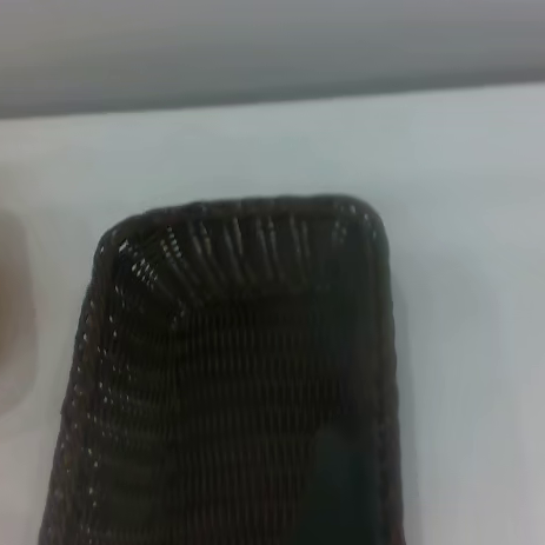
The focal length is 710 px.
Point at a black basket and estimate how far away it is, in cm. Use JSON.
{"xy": [236, 344], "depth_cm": 54.2}
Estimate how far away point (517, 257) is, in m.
0.55
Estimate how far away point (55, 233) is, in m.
0.64
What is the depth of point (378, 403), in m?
0.41
